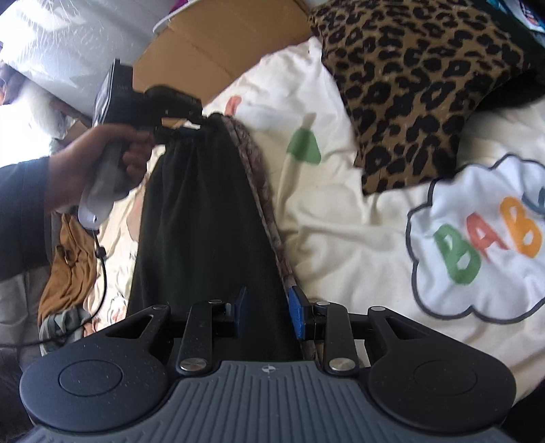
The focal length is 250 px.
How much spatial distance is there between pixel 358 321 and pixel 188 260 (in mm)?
269

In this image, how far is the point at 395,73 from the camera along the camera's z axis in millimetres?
186

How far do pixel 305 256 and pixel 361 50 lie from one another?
222mm

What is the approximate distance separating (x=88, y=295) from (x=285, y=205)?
0.649 meters

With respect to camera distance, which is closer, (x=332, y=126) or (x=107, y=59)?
(x=332, y=126)

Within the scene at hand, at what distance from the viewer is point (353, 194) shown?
21.9cm

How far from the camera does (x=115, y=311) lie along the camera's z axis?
0.439m

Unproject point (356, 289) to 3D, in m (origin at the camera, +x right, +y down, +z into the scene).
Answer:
(0.069, 0.047, 0.185)

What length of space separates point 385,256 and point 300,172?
13.2cm

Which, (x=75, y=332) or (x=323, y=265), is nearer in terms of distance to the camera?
(x=323, y=265)

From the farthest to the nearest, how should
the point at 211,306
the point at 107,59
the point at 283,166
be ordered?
the point at 107,59 > the point at 283,166 > the point at 211,306

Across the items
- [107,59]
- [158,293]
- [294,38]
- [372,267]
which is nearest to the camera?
[372,267]

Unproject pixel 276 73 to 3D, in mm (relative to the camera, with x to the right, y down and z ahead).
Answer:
(17, -273, 388)

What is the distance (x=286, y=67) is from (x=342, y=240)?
0.338 m

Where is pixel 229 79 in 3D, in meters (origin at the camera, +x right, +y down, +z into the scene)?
(-0.089, -0.363, 0.538)

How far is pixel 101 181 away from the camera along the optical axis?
0.215 m

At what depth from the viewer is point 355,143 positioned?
0.751ft

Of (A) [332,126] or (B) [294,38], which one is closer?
(A) [332,126]

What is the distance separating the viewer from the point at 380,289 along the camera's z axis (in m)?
0.173

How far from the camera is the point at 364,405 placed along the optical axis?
0.131 feet

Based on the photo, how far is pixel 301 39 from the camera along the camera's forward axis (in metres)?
0.412

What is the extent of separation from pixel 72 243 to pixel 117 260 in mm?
340

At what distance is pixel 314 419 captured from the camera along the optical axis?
3.8 cm
